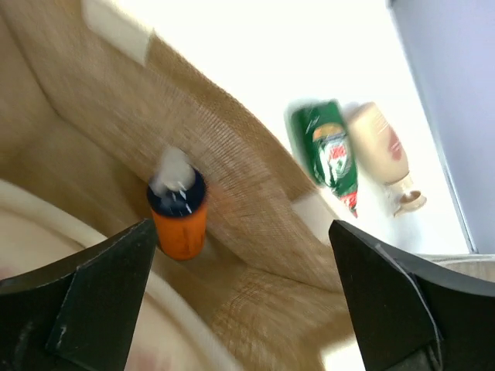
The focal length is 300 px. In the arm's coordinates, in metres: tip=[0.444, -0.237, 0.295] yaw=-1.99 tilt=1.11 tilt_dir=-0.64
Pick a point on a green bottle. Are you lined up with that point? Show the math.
Green bottle: pixel (319, 125)
Where the gripper would land if it went straight down: (175, 237)
Error right in the picture ≈ 0.216 m
Error up in the picture ≈ 0.177 m
Picture right, in the arm's axes = (cos(yaw), sin(yaw)) = (cos(-1.99), sin(-1.99)) = (-0.407, -0.913)
Picture up, in the arm's axes = (-sin(yaw), cos(yaw)) = (0.913, -0.407)
Move = error right × picture right + error up × picture up = 0.216 × (-0.407, -0.913) + 0.177 × (0.913, -0.407) = (0.074, -0.269) m
New position = tip + move = (0.444, -0.237) + (0.074, -0.269) = (0.518, -0.506) m
Distance to move = √(0.074² + (-0.269)²) = 0.279 m
Lined up (within 0.02 m)? 0.279 ≥ 0.02, so no
